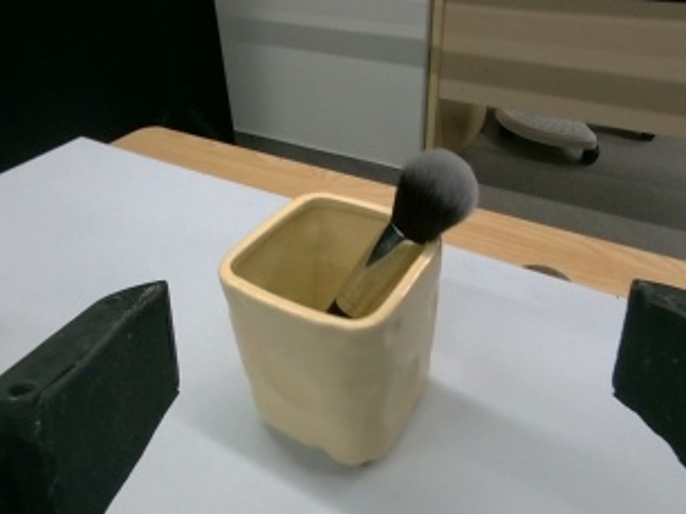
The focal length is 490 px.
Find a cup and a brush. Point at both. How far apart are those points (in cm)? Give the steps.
Cup: pixel (335, 369), depth ~ 19.4 cm
Brush: pixel (438, 191), depth ~ 19.8 cm
Offset across the image ~ 8.2 cm
Depth offset = 19.8 - 19.4 = 0.4 cm
Straight-line distance = sqrt(offset across the image**2 + depth offset**2) = sqrt(8.2**2 + 0.4**2) = 8.2 cm
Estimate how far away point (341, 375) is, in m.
0.195
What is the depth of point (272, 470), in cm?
25.4
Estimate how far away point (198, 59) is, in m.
1.453
